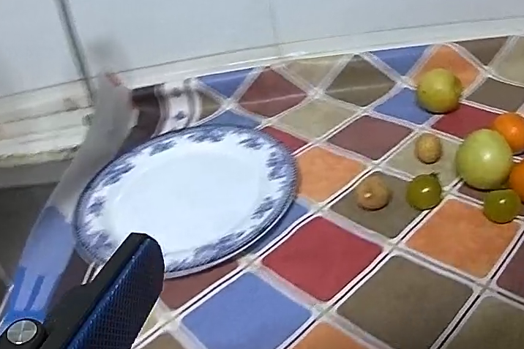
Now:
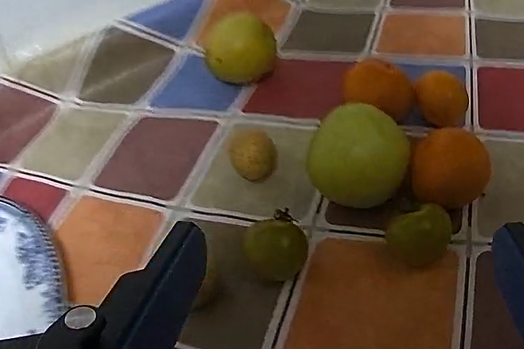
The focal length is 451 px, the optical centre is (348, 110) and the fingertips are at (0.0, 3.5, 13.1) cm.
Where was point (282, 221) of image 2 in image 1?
[430, 177]
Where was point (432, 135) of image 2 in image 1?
out of view
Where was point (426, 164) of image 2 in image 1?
[517, 171]
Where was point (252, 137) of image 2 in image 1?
[431, 140]
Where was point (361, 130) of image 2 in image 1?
[487, 142]
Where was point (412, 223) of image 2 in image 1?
[496, 197]
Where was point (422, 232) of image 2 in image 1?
[499, 203]
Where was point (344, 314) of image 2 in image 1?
[446, 233]
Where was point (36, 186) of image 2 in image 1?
[284, 134]
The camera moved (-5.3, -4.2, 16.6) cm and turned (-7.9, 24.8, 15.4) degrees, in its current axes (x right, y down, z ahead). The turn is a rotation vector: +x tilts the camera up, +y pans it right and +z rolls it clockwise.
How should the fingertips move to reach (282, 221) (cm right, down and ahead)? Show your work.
In image 1: (430, 177)
Lens distortion: small
Corrected for the turn = (430, 177) rotated by (7.9, -24.8, -15.4) degrees = (240, 117)
Disparity in y = 117 - 221 = -104 px
Pixels from centre = 117 - 110 = 7 px
Depth = (focal length * move down - pixels from centre * move ahead) / disparity = (451 * (-4.2) - 7 * 16.6) / (-104) = (-1894.2 - 116.2) / (-104) = -2010.4 / (-104) = 19.3 cm
Right of the camera ≈ -2.9 cm
Down from the camera ≈ 4.9 cm
Offset = (right, down, depth) - fingertips = (-2.9, 4.9, 19.3) - (0.0, 3.5, 13.1) = (-2.9, 1.4, 6.2) cm
Between the fingers? no
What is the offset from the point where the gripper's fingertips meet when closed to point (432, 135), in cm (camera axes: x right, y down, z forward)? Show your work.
In image 1: out of view, so can't triangulate
Depth ≈ 21.1 cm
Right of the camera = (x - centre x) * depth / focal length = (432 - 348) * 21.1 / 451 = 3.9 cm
Down from the camera = (y - centre y) * depth / focal length = (135 - 110) * 21.1 / 451 = 1.2 cm
Offset = (right, down, depth) - fingertips = (3.9, 1.2, 21.1) - (0.0, 3.5, 13.1) = (3.9, -2.3, 8.0) cm
Between the fingers? no
